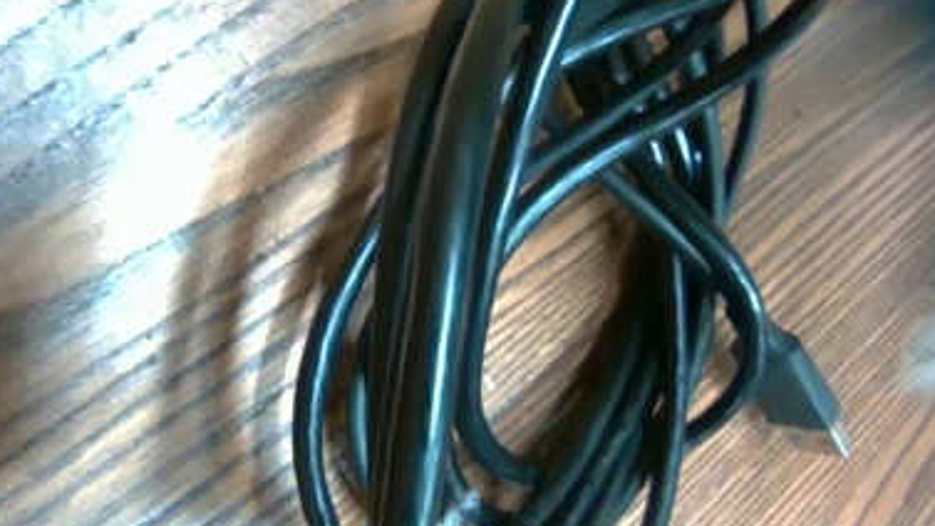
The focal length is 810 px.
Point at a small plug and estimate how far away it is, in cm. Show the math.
Pixel: (797, 403)
Edge pixels: (767, 416), (824, 380)
Apparent span = √((824 - 767)² + (416 - 380)²) = 67 px
Physical span ≈ 1.5 cm
Distance from the camera = focal length · physical span / apparent span = 810 · 1.5 / 67 = 18.1 cm
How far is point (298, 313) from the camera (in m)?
0.132
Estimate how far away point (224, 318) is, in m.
0.126
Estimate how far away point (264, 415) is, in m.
0.131
